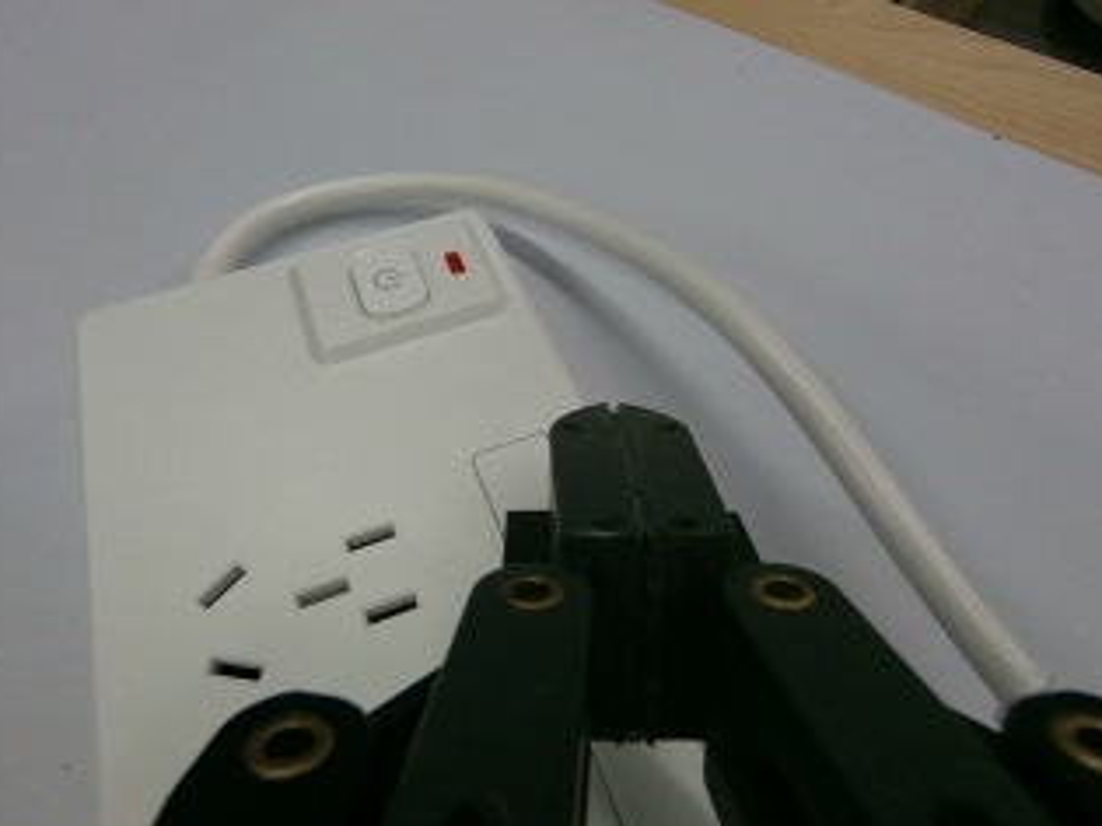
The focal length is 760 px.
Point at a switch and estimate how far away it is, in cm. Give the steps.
Location: (393, 288)
Opposite edges: (357, 291), (420, 270)
Span in the image = √((420 - 357)² + (291 - 270)²) = 66 px
Real span ≈ 1.3 cm
Distance from the camera = focal length × real span / span in the image = 760 × 1.3 / 66 = 15.0 cm
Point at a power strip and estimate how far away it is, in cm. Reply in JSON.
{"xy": [323, 393], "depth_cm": 13.6}
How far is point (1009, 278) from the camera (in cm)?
18.5
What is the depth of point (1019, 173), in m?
0.208
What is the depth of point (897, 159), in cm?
21.3
